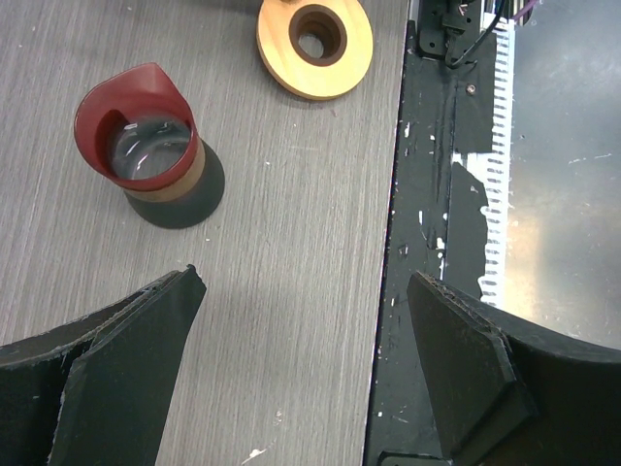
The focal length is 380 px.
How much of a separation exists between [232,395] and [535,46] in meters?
0.506

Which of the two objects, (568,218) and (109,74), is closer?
(109,74)

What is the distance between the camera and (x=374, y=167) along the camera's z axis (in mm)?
394

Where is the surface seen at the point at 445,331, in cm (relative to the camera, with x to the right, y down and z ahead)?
(4.0, 2.8, 11.2)

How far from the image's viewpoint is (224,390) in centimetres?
34.3

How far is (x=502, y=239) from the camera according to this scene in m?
0.400

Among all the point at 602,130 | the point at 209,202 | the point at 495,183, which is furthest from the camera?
the point at 602,130

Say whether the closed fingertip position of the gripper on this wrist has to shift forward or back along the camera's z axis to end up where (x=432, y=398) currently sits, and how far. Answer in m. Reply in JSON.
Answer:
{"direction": "back", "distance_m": 0.025}

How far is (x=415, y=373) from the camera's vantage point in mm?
368

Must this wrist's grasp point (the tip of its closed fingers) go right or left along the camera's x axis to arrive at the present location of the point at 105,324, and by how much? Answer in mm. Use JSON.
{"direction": "left", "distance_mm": 46}

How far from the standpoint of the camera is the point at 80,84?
36.4 centimetres

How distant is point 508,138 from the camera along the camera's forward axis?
419 mm

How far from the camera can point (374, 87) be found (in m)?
0.407

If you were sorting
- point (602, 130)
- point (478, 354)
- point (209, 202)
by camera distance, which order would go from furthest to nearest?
point (602, 130)
point (209, 202)
point (478, 354)

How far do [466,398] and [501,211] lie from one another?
352mm

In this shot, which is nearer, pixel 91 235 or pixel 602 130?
pixel 91 235

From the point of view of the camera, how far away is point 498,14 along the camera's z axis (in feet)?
1.288

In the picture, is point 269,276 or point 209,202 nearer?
point 209,202

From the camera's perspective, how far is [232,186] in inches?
14.60

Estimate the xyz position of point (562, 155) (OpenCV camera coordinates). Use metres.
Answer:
(0.283, -0.089, 0.425)

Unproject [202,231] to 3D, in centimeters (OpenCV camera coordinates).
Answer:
(-10.3, -0.3, 36.1)

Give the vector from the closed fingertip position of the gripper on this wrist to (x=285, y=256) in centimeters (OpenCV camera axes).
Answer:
(-2.1, 0.3, 21.9)

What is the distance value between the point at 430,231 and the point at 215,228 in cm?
21.5

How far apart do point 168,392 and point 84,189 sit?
0.296 m

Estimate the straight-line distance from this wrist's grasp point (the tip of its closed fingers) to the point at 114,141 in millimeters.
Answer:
187

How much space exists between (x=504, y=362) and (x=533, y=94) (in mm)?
452

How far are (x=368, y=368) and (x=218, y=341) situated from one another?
14.3 centimetres
